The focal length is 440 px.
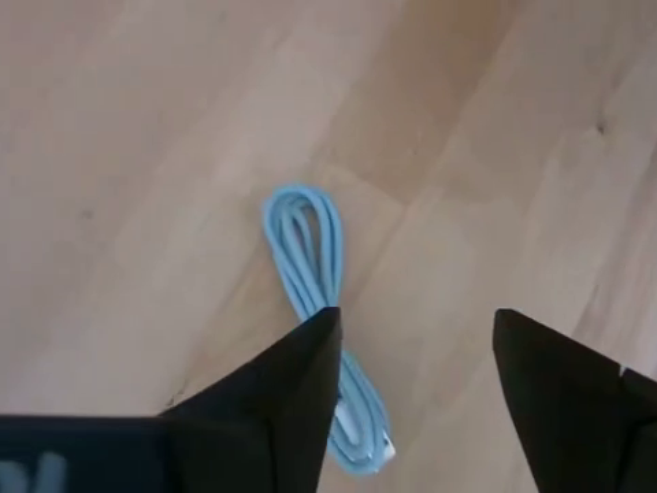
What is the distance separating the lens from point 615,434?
0.057 metres

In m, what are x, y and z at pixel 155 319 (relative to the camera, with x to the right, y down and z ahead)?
(-0.063, 0.027, 0.169)

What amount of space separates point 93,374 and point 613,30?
28.0 centimetres

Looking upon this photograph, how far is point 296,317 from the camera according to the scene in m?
0.175

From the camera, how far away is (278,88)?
0.187 metres

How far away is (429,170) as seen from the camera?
19.0 centimetres

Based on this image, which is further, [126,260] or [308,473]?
[126,260]

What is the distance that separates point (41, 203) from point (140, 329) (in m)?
0.058

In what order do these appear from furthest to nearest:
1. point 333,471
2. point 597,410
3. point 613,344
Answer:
point 613,344, point 333,471, point 597,410

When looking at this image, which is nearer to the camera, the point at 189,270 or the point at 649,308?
the point at 189,270

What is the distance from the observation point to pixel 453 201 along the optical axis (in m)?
0.189

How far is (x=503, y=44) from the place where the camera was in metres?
0.204

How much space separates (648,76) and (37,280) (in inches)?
11.34

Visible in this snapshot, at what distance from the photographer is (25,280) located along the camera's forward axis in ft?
0.543

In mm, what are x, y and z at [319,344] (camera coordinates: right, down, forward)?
(-1, 18, 82)

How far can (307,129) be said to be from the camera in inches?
7.32

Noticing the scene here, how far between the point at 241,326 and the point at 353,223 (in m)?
0.060

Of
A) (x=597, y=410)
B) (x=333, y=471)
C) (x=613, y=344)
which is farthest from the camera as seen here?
(x=613, y=344)

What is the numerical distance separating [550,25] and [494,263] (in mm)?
123

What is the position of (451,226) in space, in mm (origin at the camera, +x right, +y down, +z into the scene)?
(53, -9, 188)

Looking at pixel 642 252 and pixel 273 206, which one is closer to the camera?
pixel 273 206

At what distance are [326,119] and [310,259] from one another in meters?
0.061

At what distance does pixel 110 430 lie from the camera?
0.120 feet
